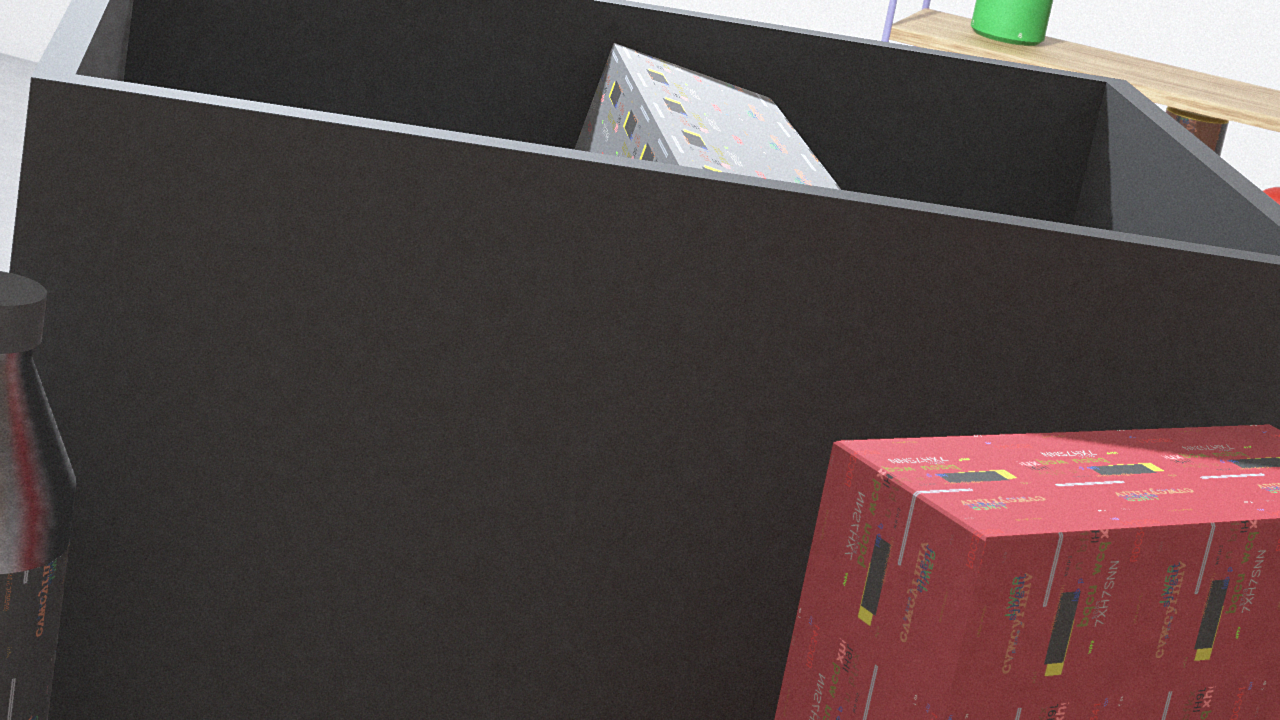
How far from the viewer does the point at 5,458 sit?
68.8 centimetres

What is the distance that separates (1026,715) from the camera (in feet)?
2.154

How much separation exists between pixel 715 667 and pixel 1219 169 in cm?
24.7

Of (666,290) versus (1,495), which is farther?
(666,290)

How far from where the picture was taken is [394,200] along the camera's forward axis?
735 millimetres

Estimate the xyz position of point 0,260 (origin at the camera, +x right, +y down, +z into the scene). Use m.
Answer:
(-0.841, -0.131, 3.529)

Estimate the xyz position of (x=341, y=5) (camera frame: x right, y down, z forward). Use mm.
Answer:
(-108, -128, 967)

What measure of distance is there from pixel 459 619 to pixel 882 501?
16.6 cm

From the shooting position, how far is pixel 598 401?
0.760 meters

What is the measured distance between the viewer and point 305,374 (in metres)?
0.749

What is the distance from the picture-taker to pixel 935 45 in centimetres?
277.1

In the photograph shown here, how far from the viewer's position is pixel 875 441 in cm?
68.2

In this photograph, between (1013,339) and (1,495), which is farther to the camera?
(1013,339)

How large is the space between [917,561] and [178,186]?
0.751 feet

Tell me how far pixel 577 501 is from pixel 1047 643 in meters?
0.168

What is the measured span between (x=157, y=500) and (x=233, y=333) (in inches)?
2.13

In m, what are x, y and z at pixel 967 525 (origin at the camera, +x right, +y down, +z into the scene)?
(0.077, 0.039, 0.634)

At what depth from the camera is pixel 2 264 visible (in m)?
3.515

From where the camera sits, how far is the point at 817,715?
2.245 ft

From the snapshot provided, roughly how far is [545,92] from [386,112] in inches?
2.31

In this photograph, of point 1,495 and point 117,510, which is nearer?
point 1,495
